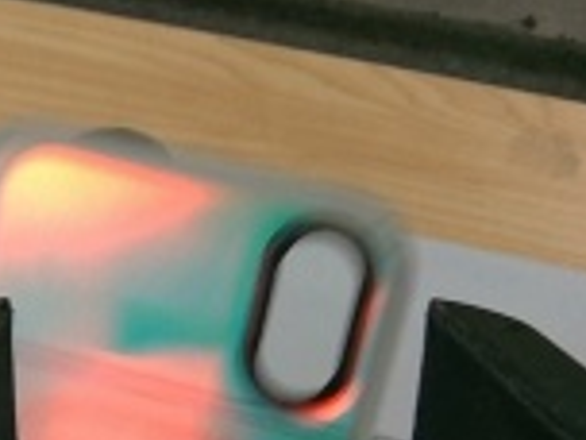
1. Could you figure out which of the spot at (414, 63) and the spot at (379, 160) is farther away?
the spot at (414, 63)
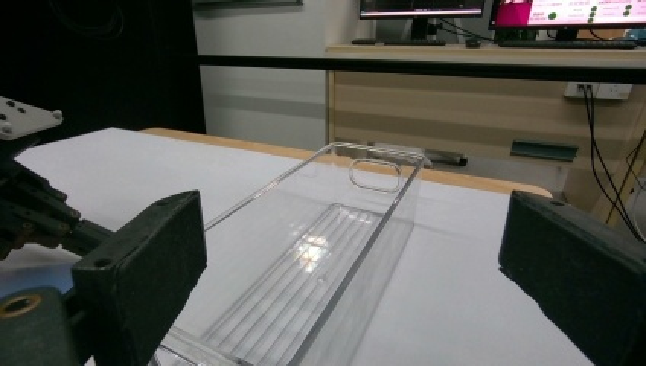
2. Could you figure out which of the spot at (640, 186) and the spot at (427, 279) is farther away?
the spot at (640, 186)
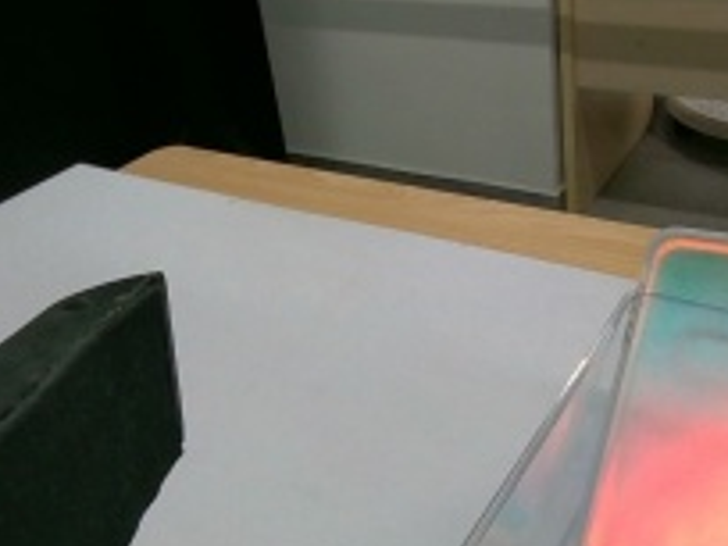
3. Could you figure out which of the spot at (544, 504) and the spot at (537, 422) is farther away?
the spot at (537, 422)
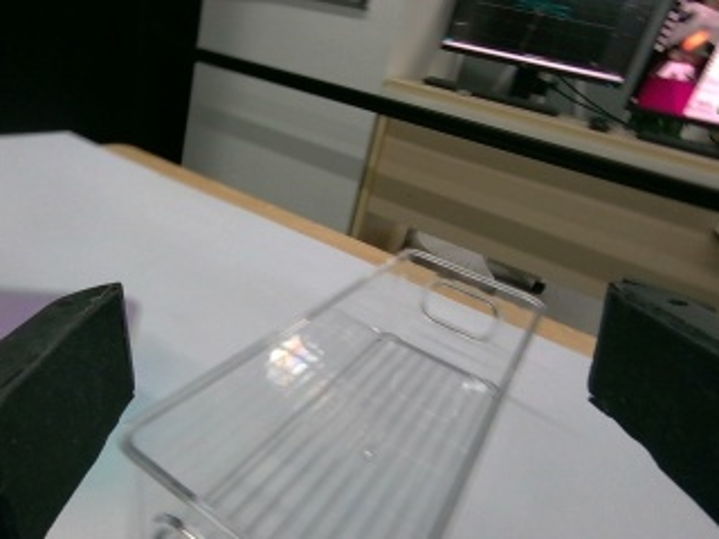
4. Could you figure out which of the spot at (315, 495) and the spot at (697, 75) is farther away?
the spot at (697, 75)
